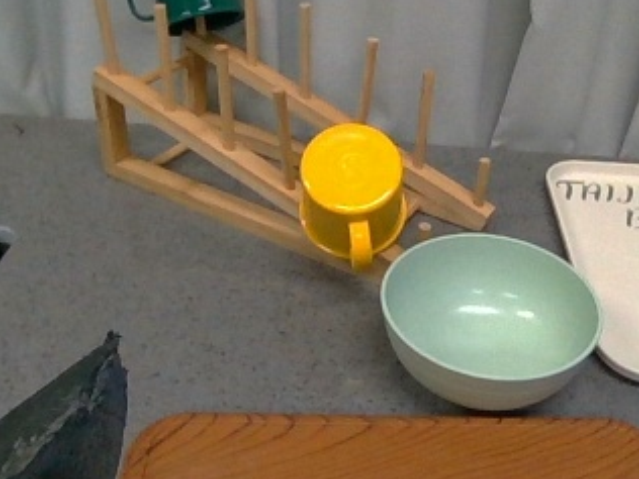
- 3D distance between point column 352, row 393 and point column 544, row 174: 13in
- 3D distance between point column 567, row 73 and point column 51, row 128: 19in
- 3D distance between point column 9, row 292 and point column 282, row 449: 10in
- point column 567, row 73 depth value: 28in
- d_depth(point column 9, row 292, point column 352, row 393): 3in
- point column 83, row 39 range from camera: 30in
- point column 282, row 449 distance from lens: 18in
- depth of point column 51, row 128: 32in
